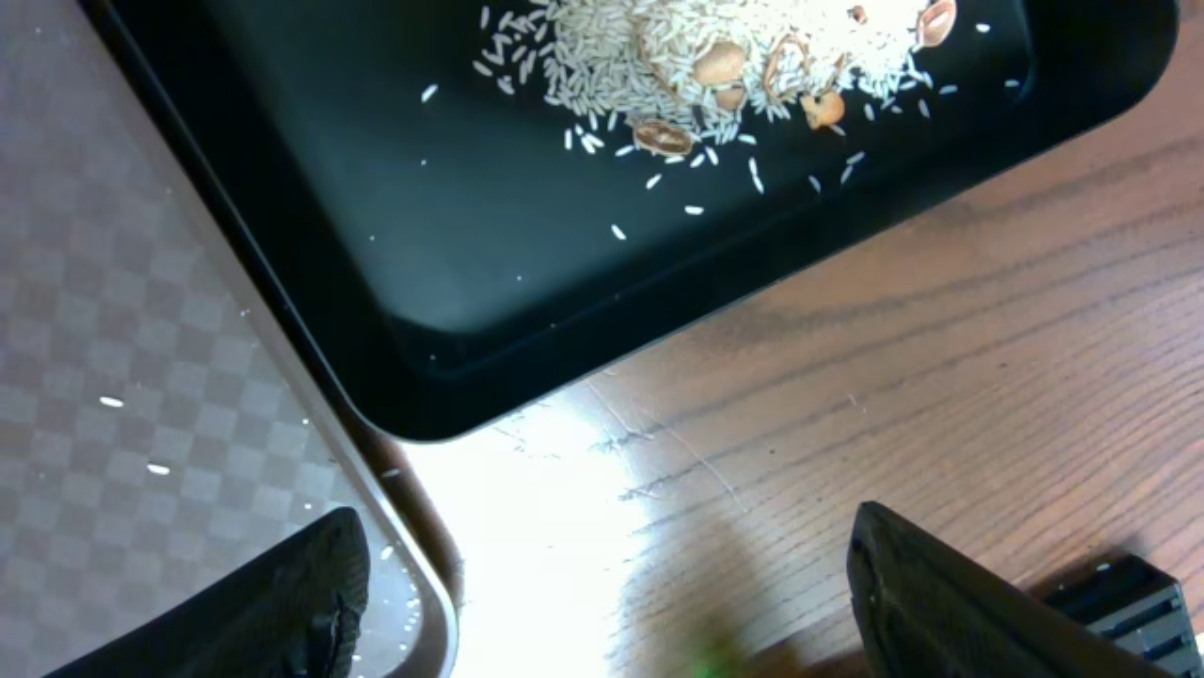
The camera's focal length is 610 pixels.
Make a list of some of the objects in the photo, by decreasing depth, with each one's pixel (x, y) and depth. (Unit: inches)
black plastic part: [1127, 601], 10.5 in
gray checkered tray: [153, 447], 8.4 in
brown nut: [826, 110], 8.4 in
black tray: [422, 230], 8.2 in
brown nut: [655, 136], 8.2 in
brown nut: [732, 98], 8.2 in
brown nut: [723, 63], 8.0 in

